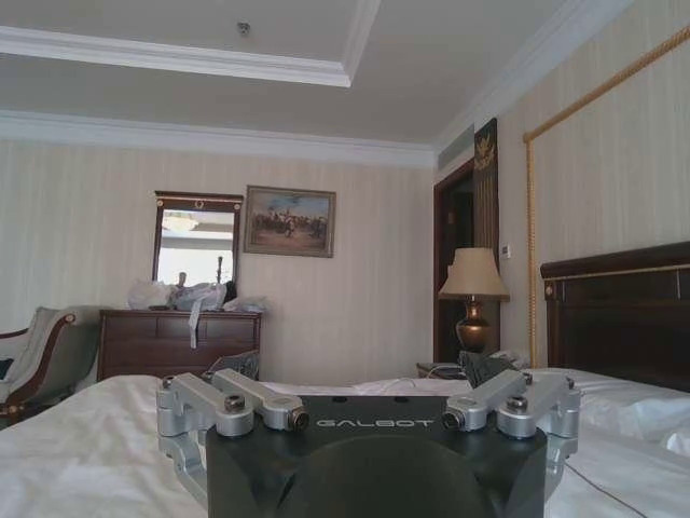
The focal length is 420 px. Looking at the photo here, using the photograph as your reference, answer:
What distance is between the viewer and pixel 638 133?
174.3 cm

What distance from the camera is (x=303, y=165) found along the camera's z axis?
3.94m

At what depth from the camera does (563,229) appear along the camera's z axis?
2198 millimetres

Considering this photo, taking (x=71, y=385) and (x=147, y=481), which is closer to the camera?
(x=147, y=481)

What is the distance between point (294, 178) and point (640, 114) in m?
2.75

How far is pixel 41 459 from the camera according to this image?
0.85 metres

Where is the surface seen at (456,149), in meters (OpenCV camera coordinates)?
(0.995, -0.970, 3.597)

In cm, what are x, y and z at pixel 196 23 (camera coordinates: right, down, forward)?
(-87.3, -146.2, 254.6)

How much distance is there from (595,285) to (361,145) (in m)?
2.66

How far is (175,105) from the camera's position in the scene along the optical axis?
3.35 metres

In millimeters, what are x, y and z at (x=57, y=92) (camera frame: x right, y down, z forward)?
(-2143, -1296, 3167)

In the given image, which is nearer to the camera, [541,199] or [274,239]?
[541,199]

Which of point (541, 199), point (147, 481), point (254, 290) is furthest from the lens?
point (254, 290)

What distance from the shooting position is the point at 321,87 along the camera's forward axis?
304.5cm

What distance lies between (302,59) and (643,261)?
2.39 meters

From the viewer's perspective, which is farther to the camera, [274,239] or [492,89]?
[274,239]

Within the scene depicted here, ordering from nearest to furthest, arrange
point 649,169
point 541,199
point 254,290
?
point 649,169, point 541,199, point 254,290

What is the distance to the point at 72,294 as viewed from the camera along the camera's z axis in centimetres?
351.6

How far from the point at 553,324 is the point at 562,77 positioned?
1324mm

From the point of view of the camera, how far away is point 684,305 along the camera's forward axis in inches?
57.62

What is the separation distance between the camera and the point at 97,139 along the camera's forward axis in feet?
12.02

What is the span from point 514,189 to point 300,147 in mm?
2046

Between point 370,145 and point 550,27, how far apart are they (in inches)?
77.20
